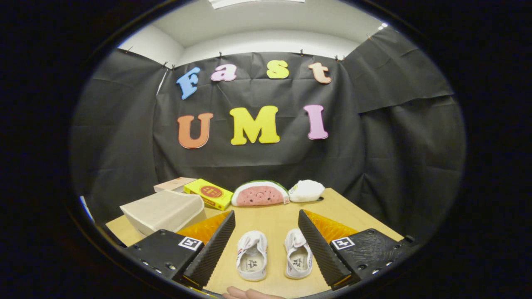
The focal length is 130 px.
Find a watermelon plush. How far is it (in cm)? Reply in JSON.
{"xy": [259, 194], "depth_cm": 63.2}
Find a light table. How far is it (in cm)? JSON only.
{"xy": [353, 216], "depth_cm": 44.2}
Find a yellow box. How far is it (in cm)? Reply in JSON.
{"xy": [208, 194], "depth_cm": 62.5}
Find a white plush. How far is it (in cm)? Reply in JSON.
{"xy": [306, 190], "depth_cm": 64.0}
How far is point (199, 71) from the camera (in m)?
0.98
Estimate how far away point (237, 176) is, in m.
0.95
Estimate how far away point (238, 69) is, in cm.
96.5
